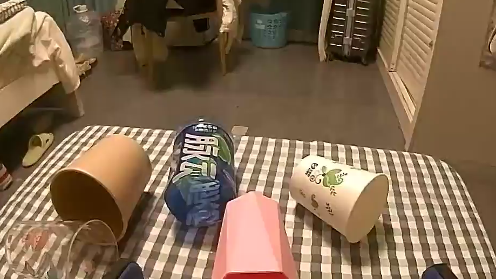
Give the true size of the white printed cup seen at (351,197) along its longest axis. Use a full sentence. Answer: From one end to the other, the white printed cup seen at (351,197) is roughly 9.6cm.
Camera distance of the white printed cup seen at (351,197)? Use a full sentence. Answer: The estimated depth of the white printed cup seen at (351,197) from the camera is 28.3cm.
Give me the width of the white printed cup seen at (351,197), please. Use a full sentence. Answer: The real-world width of the white printed cup seen at (351,197) is close to 5.8cm.
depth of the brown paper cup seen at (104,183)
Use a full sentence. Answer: Seen from the camera, the brown paper cup seen at (104,183) lies at a depth of 25.5cm.
